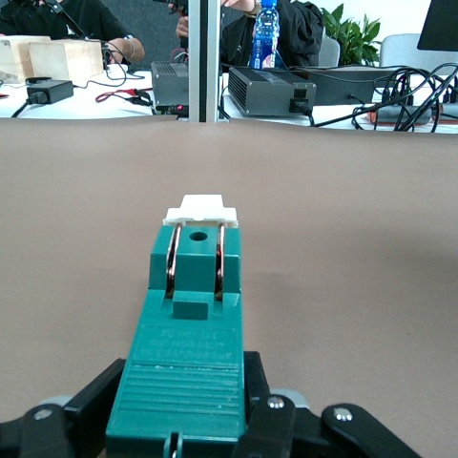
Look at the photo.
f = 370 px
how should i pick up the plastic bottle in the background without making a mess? keep it upright and don't squeeze hard
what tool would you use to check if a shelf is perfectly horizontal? a spirit level
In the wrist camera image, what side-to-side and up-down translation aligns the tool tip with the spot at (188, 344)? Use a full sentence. Lining the jaws up with the spot at (188, 344) requires a translation of 0.1 inches right and 0.9 inches up.
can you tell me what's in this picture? a black gripper holds a teal plastic device over a plain brown surface, with people, a bottle, boxes and tangled cables on white desks behind.
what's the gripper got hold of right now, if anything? it's holding a teal plastic device with copper-coloured metal strips and a white end.
